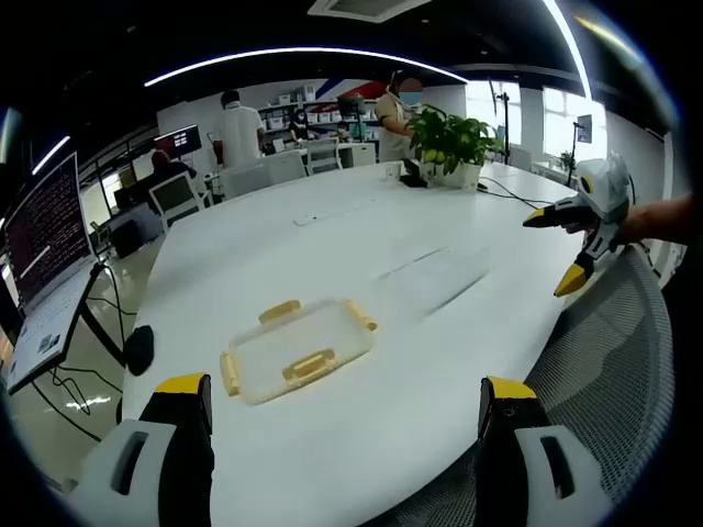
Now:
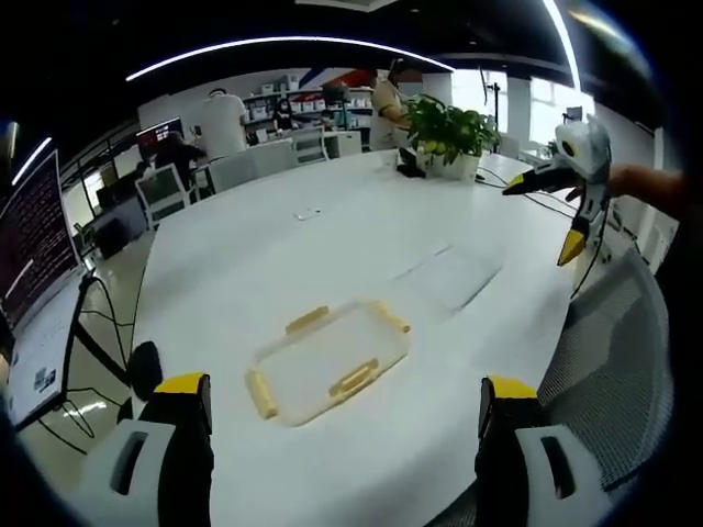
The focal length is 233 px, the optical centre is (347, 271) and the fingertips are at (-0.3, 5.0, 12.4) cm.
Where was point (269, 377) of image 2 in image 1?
[239, 360]
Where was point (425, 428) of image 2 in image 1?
[376, 421]
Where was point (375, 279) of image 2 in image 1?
[353, 280]
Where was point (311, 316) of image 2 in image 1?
[282, 308]
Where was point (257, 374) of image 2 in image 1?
[228, 356]
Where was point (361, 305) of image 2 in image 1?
[334, 303]
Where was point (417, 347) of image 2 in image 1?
[383, 344]
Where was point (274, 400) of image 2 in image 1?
[238, 380]
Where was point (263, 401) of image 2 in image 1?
[229, 380]
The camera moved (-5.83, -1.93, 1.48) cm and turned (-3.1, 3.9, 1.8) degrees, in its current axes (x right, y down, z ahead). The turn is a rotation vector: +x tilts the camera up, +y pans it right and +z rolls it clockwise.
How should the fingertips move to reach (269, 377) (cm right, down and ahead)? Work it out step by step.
Match in image 1: (239, 360)
Lens distortion: too large to triangulate
Estimated depth ≈ 24.1 cm
Right of the camera ≈ -9.1 cm
Down from the camera ≈ 12.3 cm
Offset = (right, down, depth) − fingertips = (-9.1, 12.3, 24.1) − (-0.3, 5.0, 12.4) = (-8.8, 7.3, 11.7) cm
If I closed now, would that point be between the fingertips? no
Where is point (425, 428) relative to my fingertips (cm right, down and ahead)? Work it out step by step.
Match in image 1: (376, 421)
Lens distortion: too large to triangulate
Estimated depth ≈ 18.3 cm
Right of the camera ≈ 7.7 cm
Down from the camera ≈ 15.6 cm
Offset = (right, down, depth) − fingertips = (7.7, 15.6, 18.3) − (-0.3, 5.0, 12.4) = (8.0, 10.6, 5.9) cm
If I closed now, would that point be between the fingertips? no
